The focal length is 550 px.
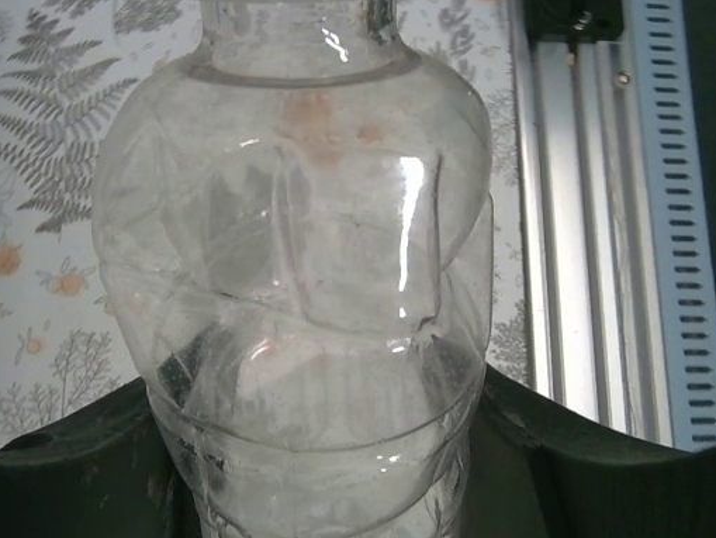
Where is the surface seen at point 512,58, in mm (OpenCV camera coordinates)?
(110, -150, 397)

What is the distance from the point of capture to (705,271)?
386 mm

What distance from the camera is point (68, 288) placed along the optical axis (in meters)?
0.331

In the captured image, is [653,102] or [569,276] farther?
[653,102]

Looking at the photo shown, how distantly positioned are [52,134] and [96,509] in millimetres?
349

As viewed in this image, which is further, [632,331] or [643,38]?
[643,38]

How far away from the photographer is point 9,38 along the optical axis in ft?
1.162

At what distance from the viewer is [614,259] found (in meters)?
0.379

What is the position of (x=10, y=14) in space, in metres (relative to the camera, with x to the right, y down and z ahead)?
(-0.235, -0.172, 0.357)

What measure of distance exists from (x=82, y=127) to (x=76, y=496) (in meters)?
0.348

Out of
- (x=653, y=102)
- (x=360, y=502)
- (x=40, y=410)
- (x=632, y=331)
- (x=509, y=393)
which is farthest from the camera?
(x=653, y=102)

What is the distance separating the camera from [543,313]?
0.366m

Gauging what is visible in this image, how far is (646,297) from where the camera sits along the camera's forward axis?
37.7cm

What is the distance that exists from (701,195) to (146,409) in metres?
0.418

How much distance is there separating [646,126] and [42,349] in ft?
1.412

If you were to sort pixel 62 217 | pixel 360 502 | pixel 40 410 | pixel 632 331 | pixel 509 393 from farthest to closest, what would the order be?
pixel 632 331, pixel 62 217, pixel 40 410, pixel 509 393, pixel 360 502

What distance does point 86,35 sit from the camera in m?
0.361

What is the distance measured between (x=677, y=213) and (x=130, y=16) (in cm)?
40.1

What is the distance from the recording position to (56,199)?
0.339 m

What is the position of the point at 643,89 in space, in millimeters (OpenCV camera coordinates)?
(205, -129, 405)

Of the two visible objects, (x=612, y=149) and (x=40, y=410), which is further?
(x=612, y=149)

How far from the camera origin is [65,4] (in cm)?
36.3
